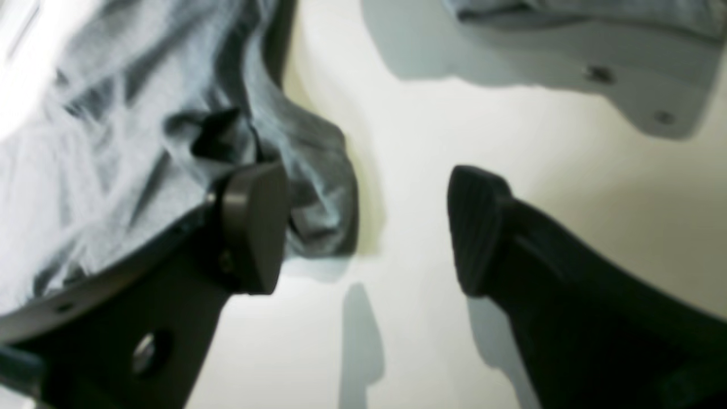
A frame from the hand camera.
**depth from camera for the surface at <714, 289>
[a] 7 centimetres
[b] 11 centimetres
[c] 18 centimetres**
[b]

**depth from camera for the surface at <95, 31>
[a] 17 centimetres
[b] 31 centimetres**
[b]

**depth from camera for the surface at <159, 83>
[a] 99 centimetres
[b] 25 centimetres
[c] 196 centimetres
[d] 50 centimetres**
[b]

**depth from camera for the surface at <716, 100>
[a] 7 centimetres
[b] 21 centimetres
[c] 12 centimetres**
[c]

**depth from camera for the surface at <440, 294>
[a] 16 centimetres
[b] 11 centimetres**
[a]

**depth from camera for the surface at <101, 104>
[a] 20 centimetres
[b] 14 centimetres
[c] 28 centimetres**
[c]

